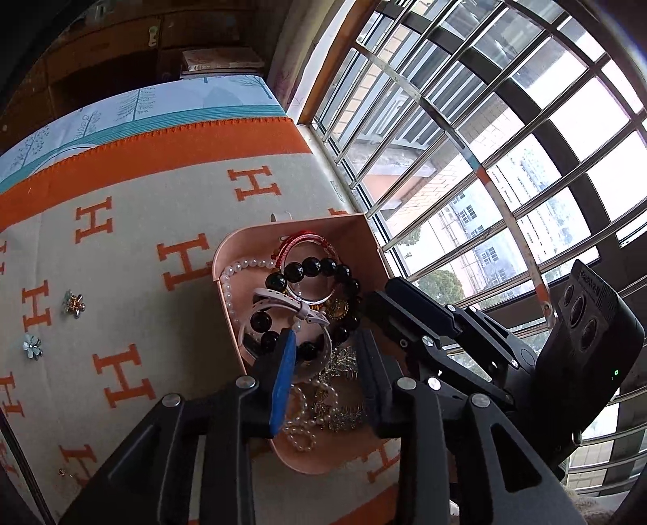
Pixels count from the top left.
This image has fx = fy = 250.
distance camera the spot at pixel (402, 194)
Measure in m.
0.625 metres.

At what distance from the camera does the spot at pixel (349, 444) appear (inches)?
6.1 inches.

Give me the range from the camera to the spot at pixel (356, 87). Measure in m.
0.618 metres.

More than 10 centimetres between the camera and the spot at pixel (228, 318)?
Yep.

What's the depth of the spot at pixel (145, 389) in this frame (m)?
0.136 metres.

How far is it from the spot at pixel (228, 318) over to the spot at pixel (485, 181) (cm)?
50.9 centimetres.

